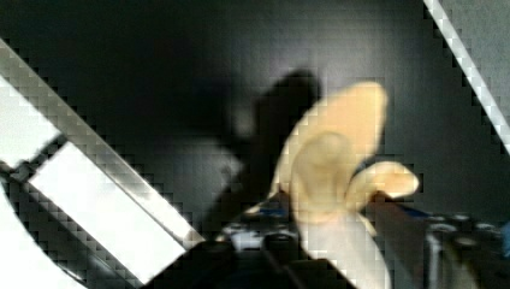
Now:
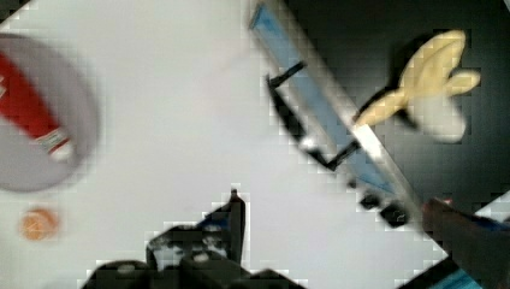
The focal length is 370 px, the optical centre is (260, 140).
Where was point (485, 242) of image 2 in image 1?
on the gripper
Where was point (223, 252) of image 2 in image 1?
on the gripper
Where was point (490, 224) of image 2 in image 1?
on the gripper
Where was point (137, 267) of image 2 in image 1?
on the gripper
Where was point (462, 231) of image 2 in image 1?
on the gripper
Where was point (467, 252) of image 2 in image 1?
on the gripper
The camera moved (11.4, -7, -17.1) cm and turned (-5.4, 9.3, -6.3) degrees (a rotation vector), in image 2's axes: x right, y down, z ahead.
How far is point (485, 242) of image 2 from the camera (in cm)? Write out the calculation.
Same point in image 1: it moves with the camera, so can't triangulate
Estimated depth ~ 12.5 cm
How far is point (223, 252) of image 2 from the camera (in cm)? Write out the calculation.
Same point in image 1: it moves with the camera, so can't triangulate
Estimated depth ~ 10.9 cm
